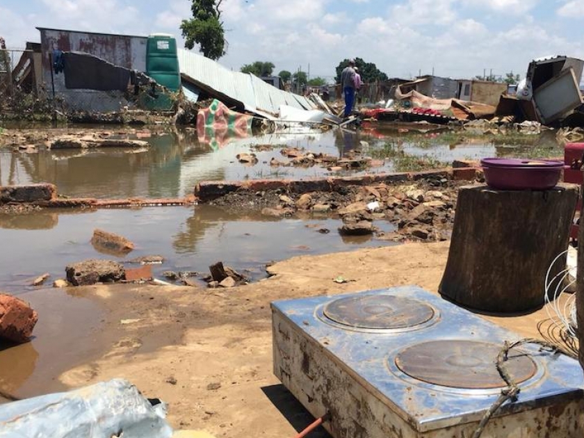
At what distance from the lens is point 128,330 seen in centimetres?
384

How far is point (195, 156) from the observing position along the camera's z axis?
41.6ft

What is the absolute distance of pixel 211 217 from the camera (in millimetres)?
7072

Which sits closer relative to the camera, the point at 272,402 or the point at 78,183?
the point at 272,402

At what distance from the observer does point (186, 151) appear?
44.9 ft

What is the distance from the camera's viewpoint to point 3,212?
722cm

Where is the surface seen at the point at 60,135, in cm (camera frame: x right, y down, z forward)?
(-564, -205, 1576)

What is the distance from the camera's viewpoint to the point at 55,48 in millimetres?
22164

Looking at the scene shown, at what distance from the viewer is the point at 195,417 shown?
2773 millimetres

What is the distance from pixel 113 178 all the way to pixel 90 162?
209 cm

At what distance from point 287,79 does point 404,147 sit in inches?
1863

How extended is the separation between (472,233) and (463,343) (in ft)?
5.45

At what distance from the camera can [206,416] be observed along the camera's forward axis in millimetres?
2782

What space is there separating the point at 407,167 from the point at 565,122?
14.2m

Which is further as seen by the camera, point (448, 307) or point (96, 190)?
point (96, 190)

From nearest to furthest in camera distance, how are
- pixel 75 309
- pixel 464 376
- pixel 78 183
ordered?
pixel 464 376
pixel 75 309
pixel 78 183

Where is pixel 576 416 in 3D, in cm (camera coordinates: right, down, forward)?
(98, 68, 210)

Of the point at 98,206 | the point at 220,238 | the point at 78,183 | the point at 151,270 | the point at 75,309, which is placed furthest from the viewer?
the point at 78,183

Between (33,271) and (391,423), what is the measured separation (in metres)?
3.95

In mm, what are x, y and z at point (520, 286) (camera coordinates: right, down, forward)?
(1447, 430, 3891)

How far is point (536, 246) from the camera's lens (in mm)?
3841

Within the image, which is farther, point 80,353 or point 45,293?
point 45,293

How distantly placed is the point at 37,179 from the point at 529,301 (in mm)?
7798
